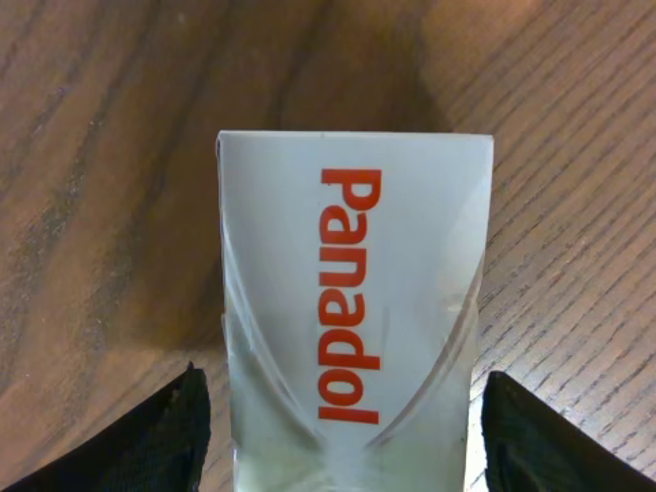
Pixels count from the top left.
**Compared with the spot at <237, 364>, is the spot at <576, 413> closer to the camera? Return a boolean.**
false

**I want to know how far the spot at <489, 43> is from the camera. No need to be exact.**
10 centimetres

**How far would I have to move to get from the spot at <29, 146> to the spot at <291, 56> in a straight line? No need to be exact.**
7 centimetres

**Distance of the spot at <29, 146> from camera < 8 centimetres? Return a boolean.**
false

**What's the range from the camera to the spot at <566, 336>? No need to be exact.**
11 centimetres

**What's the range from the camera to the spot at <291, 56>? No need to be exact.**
10 centimetres

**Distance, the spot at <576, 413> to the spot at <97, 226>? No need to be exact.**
13 centimetres

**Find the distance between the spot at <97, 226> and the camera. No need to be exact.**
11 centimetres

